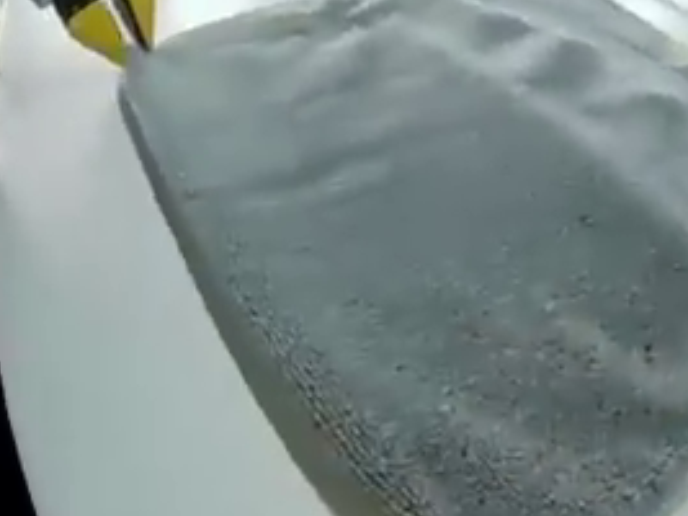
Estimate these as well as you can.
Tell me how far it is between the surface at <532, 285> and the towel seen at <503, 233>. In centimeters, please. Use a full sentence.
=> The surface at <532, 285> and the towel seen at <503, 233> sit about 2.4 cm from each other.
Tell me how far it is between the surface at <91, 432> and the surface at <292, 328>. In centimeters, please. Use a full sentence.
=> The surface at <91, 432> and the surface at <292, 328> sit about 6.9 cm from each other.
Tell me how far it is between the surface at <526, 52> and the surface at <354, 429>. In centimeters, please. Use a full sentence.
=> The surface at <526, 52> and the surface at <354, 429> sit about 23.9 cm from each other.
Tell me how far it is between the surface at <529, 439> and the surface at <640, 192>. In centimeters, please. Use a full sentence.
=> The surface at <529, 439> and the surface at <640, 192> sit about 12.7 cm from each other.
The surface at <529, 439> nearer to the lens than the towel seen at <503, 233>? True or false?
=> true
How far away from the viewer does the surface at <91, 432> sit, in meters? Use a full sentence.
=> The surface at <91, 432> lies at roughly 0.143 m from the camera.
